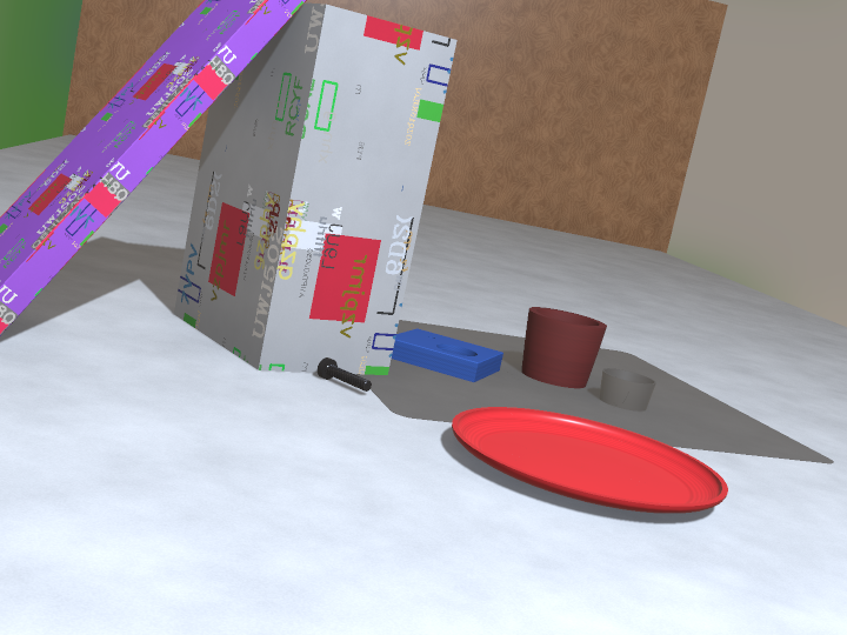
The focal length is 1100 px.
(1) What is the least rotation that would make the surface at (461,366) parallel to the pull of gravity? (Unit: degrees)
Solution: 1°.
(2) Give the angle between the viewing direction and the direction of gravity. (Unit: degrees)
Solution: 80°.
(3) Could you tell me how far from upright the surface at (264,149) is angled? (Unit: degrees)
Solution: 0°.
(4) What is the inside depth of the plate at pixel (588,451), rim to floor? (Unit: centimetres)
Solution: 0.8cm.
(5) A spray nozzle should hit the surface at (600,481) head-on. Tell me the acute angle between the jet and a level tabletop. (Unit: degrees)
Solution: 90°.
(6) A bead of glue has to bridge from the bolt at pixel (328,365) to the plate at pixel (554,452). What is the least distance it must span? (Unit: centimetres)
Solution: 5.7cm.
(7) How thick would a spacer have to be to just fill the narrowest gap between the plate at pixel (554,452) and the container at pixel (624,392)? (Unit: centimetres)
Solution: 9.5cm.
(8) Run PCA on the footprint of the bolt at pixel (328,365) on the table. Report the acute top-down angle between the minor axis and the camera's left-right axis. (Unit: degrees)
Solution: 50°.
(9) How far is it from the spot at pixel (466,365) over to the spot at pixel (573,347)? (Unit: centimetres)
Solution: 7.6cm.
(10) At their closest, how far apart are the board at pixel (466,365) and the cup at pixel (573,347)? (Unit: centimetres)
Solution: 1.6cm.
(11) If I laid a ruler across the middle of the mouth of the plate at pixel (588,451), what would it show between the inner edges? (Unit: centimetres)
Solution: 12.5cm.
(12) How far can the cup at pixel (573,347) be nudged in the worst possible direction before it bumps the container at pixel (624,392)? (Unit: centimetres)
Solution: 1.2cm.
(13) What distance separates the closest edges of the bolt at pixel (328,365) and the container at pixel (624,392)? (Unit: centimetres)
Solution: 17.2cm.
